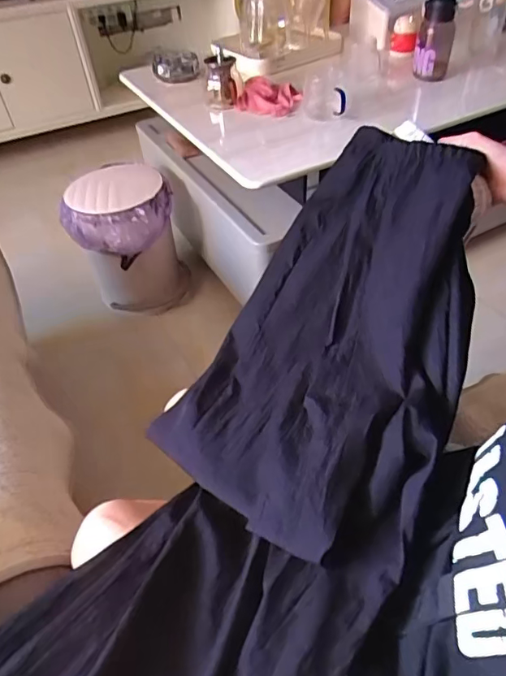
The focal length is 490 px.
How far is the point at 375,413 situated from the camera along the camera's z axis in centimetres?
48.1

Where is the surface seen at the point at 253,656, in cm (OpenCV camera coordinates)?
(0.1, 24.3, 37.4)

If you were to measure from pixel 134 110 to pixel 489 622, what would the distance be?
2.446 m

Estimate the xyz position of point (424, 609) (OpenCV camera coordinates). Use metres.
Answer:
(0.135, 0.212, 0.377)

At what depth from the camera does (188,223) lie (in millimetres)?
1472

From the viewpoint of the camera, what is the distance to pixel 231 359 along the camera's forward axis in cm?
58.3

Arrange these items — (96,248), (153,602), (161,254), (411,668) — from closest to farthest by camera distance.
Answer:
(411,668) → (153,602) → (96,248) → (161,254)

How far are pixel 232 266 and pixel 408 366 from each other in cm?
81.5

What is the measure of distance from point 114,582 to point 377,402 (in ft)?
0.959

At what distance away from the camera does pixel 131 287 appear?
1350mm

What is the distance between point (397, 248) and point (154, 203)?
779mm

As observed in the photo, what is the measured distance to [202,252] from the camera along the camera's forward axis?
1579 mm

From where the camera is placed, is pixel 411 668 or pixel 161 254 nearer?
pixel 411 668

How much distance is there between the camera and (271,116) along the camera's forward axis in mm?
1147

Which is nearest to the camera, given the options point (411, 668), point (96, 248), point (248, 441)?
point (411, 668)

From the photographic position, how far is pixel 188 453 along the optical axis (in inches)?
19.90

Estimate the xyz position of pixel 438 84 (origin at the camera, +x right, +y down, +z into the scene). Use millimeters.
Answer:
(492, -669, 1260)

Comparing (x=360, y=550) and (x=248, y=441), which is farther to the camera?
(x=248, y=441)

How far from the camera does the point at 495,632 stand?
0.898 ft

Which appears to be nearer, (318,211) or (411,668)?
(411,668)

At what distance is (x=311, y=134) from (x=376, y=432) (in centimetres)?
82.0

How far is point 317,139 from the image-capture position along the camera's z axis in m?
1.067

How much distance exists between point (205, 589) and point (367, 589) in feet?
0.448
